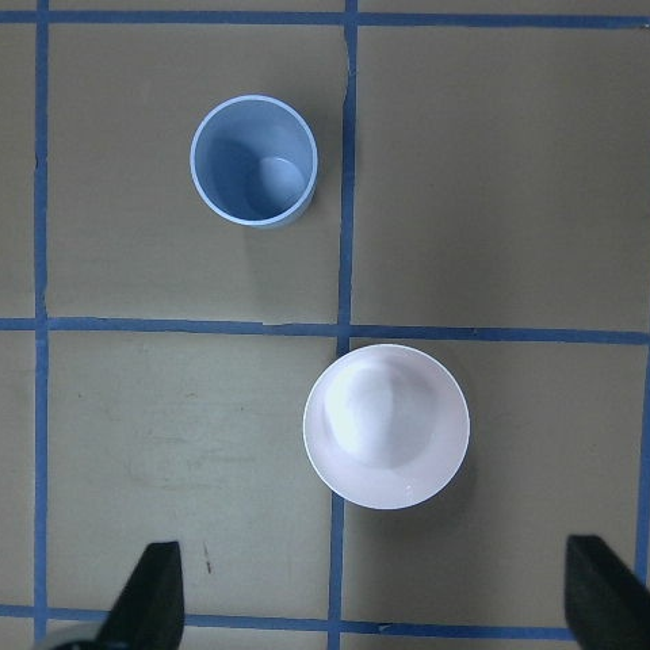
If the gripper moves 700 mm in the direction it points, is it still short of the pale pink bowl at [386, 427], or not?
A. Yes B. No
B
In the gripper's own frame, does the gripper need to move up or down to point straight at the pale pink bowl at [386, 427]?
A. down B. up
A
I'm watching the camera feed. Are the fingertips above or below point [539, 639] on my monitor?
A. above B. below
A
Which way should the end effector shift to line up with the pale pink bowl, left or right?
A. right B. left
A
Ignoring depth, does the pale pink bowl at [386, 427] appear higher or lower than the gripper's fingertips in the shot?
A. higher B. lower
A
